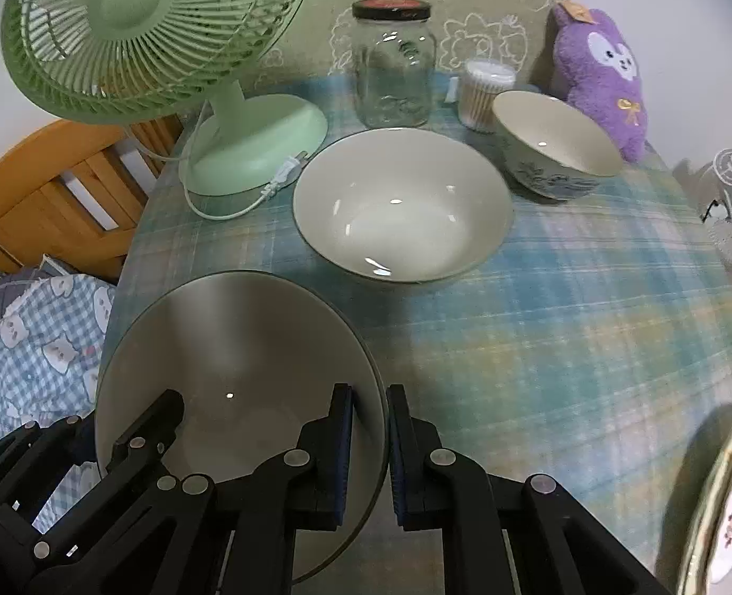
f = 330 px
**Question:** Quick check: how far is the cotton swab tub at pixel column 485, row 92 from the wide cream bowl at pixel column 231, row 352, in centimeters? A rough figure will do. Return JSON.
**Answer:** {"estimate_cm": 32}

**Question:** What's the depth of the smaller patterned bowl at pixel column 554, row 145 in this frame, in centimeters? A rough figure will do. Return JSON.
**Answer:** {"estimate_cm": 26}

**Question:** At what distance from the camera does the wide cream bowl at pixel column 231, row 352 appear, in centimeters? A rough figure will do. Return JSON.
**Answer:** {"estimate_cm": 15}

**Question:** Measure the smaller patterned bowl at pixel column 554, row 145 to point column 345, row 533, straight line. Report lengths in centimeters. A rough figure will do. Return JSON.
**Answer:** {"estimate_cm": 34}

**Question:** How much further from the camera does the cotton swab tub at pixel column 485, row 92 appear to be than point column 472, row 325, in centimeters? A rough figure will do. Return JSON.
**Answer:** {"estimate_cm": 6}

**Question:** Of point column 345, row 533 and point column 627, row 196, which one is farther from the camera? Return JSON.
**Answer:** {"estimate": "point column 627, row 196"}

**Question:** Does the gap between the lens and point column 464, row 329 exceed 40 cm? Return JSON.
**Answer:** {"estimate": false}

